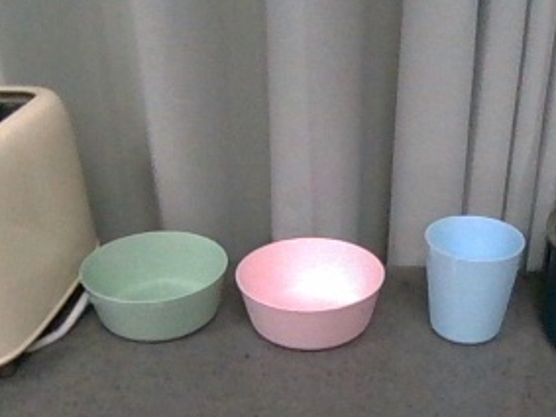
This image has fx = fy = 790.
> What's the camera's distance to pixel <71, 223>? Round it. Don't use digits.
sixty-seven centimetres
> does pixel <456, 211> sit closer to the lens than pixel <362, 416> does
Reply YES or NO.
NO
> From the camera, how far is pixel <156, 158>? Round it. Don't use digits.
seventy centimetres
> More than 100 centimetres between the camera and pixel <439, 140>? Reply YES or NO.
NO
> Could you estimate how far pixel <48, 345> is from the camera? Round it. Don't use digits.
sixty-two centimetres
